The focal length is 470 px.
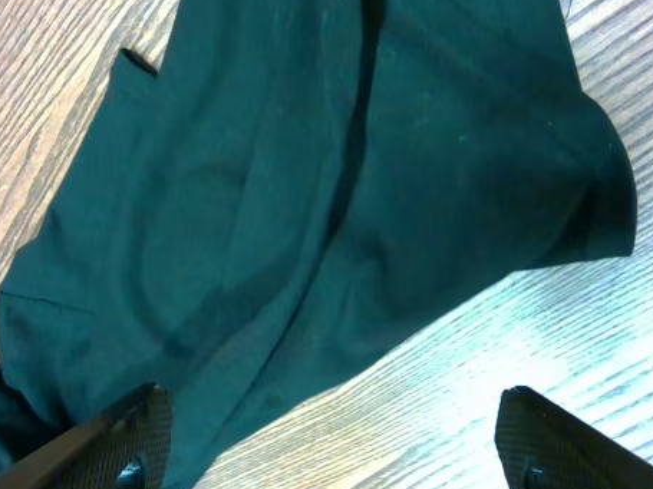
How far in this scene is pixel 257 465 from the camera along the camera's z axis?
30.9 cm

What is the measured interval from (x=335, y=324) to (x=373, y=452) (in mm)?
93

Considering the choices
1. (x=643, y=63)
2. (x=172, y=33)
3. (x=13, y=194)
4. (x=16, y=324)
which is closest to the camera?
(x=643, y=63)

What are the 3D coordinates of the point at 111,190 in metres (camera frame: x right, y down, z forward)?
(-0.125, -0.032, 0.271)

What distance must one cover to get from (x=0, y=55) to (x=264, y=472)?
0.999 ft

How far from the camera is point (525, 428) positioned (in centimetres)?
8.2

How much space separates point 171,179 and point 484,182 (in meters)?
0.159

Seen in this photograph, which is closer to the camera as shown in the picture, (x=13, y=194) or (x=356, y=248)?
(x=356, y=248)

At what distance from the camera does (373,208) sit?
229 millimetres

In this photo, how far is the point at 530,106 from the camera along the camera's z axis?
0.643 feet

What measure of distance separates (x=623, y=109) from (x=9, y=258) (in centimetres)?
37.1

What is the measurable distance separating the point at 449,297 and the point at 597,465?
164mm

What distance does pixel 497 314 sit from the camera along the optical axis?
0.758 ft

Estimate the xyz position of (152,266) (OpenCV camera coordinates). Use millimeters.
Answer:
(-100, 12, 269)

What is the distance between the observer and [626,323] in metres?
0.214

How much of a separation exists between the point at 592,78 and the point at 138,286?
25.4 cm

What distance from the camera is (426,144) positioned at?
8.38 inches

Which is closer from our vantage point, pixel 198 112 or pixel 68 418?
pixel 198 112

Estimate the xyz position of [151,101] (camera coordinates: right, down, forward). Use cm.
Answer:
(-9.1, -7.5, 24.2)

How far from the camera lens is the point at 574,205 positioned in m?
0.198

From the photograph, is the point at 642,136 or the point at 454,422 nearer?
the point at 642,136

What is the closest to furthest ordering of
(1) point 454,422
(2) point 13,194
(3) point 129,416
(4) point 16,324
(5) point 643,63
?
(3) point 129,416 < (5) point 643,63 < (1) point 454,422 < (2) point 13,194 < (4) point 16,324

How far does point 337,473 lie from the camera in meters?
0.292
